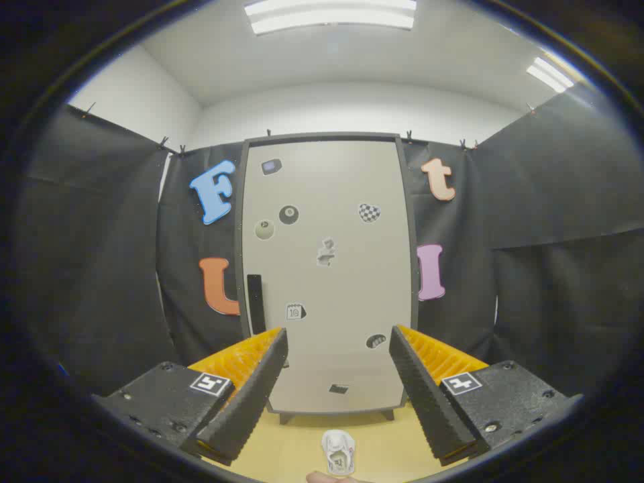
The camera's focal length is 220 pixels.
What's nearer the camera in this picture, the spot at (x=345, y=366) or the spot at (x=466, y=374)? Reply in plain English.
The spot at (x=466, y=374) is closer.
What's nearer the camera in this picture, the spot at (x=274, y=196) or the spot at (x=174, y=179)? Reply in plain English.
The spot at (x=274, y=196) is closer.
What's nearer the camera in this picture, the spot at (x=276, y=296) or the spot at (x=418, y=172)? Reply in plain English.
The spot at (x=276, y=296) is closer.
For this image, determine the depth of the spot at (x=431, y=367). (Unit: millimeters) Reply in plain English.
It's about 84 millimetres away.
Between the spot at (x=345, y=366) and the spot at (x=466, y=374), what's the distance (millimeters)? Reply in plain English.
I'd say 446 millimetres.
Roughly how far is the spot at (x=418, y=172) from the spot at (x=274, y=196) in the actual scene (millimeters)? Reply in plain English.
roughly 931 millimetres
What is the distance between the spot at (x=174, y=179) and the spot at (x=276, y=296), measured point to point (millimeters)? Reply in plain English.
Around 1203 millimetres, point to point.
